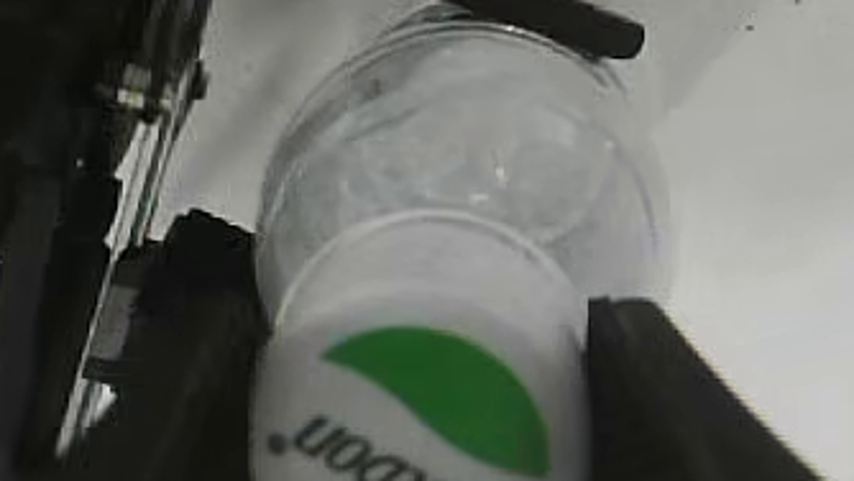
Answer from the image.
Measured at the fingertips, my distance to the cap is 12mm.
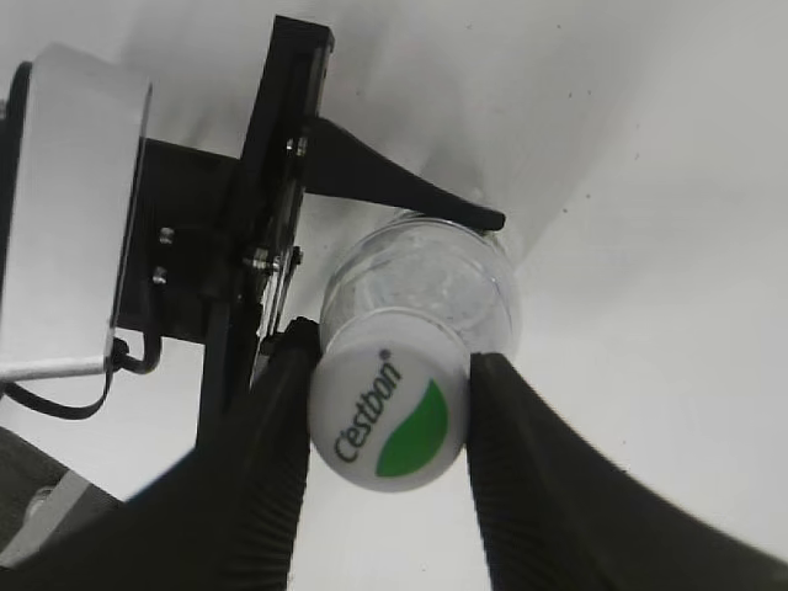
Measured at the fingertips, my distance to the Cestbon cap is 11mm.
